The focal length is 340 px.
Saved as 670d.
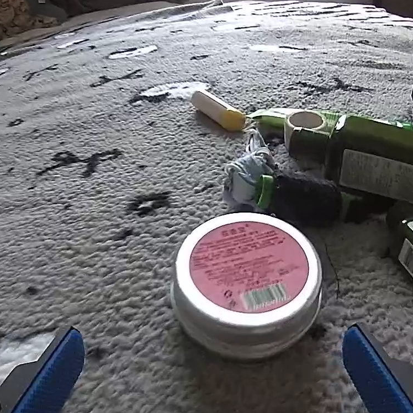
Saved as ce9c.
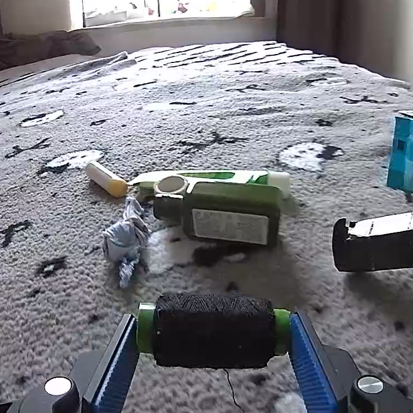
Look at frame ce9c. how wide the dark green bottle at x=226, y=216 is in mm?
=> 48 mm
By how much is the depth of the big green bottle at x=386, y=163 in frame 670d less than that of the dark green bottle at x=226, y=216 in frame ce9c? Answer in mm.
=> 77 mm
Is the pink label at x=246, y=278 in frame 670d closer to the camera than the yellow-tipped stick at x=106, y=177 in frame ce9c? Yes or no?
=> yes
